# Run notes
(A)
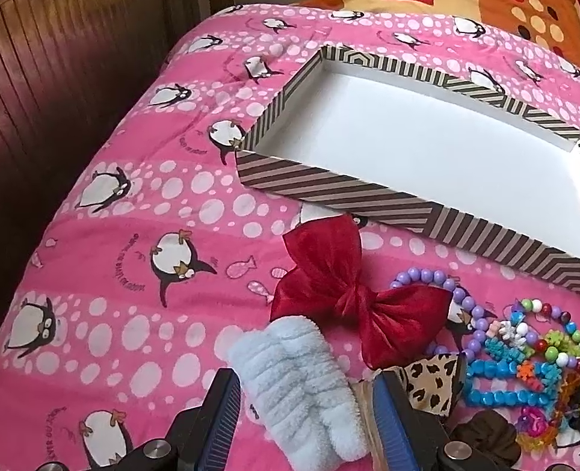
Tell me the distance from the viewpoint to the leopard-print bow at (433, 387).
0.166 metres
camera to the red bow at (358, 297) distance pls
0.209 metres
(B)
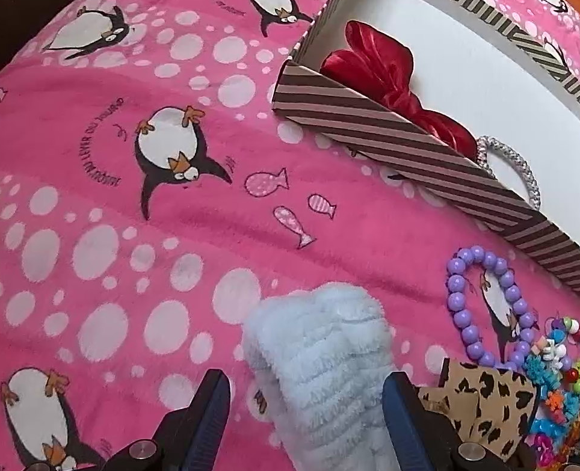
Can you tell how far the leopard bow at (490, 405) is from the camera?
0.121 metres
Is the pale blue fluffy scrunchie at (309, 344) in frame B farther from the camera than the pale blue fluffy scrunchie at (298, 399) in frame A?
no
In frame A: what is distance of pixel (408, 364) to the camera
0.192 metres
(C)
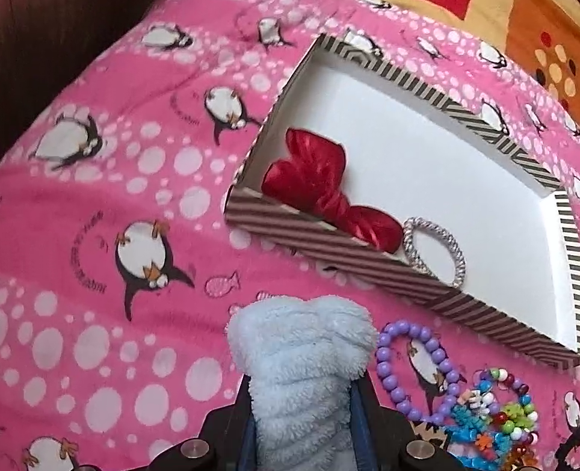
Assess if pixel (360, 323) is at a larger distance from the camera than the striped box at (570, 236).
no
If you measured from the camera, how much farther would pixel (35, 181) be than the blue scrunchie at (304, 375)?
0.107 metres
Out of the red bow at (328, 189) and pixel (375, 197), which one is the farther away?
pixel (375, 197)
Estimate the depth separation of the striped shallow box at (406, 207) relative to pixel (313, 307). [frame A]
0.036 metres
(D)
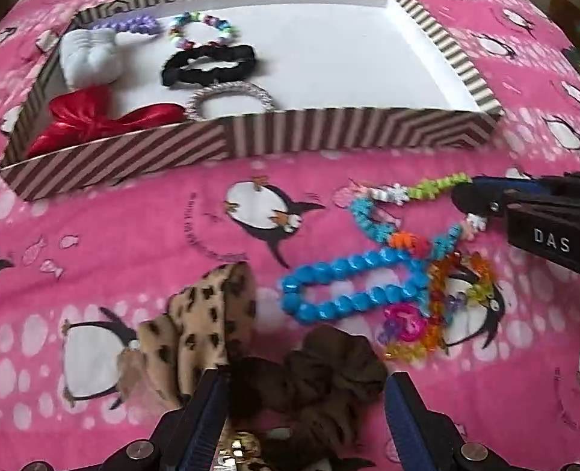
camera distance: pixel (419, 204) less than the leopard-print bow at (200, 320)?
no
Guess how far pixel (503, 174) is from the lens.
0.236 metres
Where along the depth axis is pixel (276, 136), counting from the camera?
0.210 metres
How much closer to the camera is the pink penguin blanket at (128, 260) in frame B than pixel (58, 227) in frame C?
0.052 metres
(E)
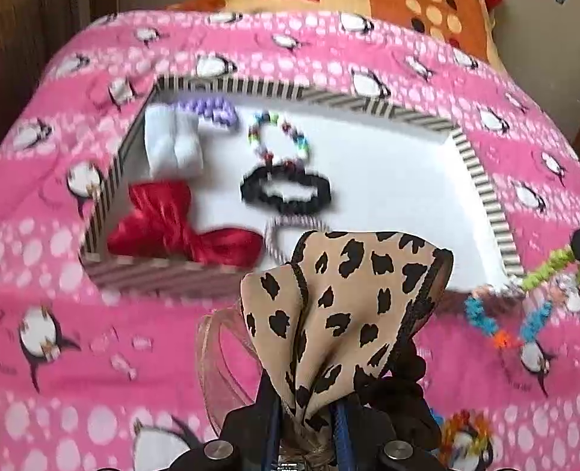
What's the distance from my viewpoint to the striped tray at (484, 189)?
0.329 metres
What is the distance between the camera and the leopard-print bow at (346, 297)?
0.099 metres
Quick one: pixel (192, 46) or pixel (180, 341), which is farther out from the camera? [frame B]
pixel (192, 46)
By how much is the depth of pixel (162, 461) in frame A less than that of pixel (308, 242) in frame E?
0.048 metres
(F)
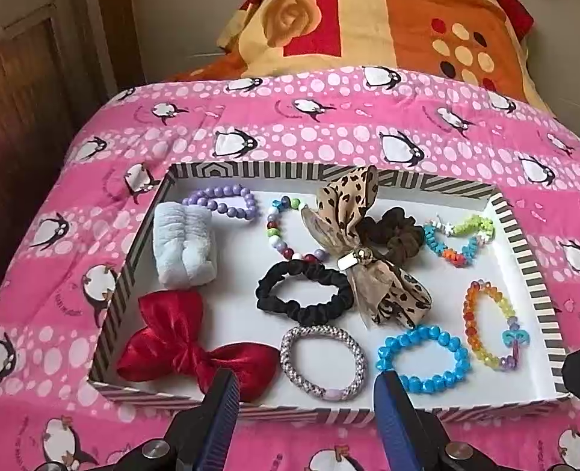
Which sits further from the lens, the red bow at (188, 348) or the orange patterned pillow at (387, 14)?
the orange patterned pillow
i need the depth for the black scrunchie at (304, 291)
0.286 metres
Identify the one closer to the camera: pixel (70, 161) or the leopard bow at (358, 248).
the leopard bow at (358, 248)
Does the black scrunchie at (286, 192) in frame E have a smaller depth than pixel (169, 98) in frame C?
no
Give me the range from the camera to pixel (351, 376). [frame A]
0.200 metres
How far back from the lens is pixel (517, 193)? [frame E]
0.397 metres
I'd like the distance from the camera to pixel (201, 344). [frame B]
0.135 metres
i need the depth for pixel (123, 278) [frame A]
0.240 metres
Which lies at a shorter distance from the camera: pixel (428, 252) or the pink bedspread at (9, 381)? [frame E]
pixel (428, 252)
